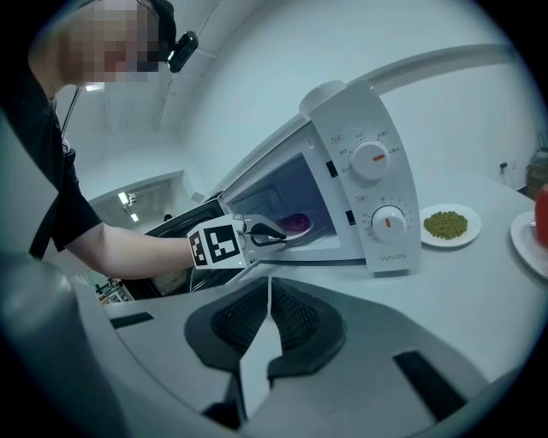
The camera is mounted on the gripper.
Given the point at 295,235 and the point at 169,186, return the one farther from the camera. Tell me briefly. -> It's the point at 169,186.
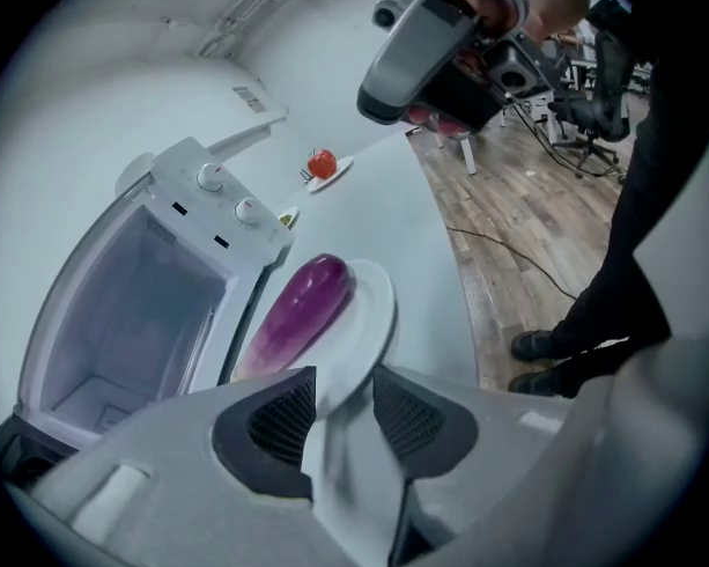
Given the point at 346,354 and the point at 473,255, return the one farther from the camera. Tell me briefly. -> It's the point at 473,255.
